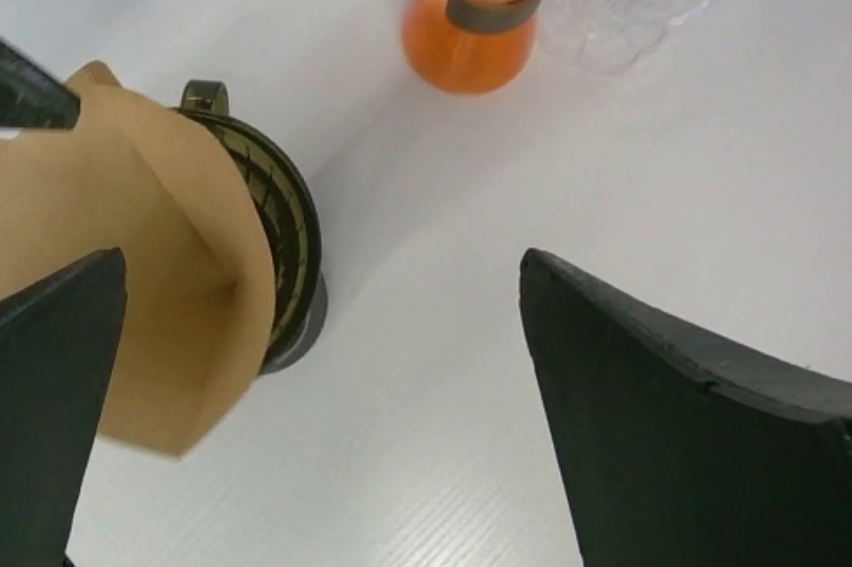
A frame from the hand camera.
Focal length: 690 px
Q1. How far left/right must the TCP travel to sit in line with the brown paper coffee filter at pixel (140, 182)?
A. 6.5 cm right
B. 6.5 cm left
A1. B

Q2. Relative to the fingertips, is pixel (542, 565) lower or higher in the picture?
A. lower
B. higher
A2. A

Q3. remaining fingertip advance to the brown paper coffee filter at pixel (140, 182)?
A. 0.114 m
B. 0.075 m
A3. B

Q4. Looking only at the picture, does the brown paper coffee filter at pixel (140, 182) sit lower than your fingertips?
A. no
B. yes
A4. A

